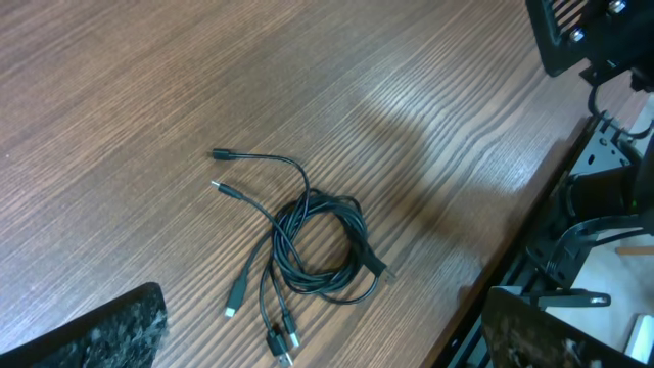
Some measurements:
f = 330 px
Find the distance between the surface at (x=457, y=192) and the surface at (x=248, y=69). About 261 millimetres, straight-line.
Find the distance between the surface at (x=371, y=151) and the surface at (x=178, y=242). About 207 millimetres, straight-line.
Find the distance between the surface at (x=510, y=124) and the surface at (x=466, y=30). About 134 millimetres, straight-line.
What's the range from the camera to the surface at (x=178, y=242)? Somewhere near 289 millimetres.
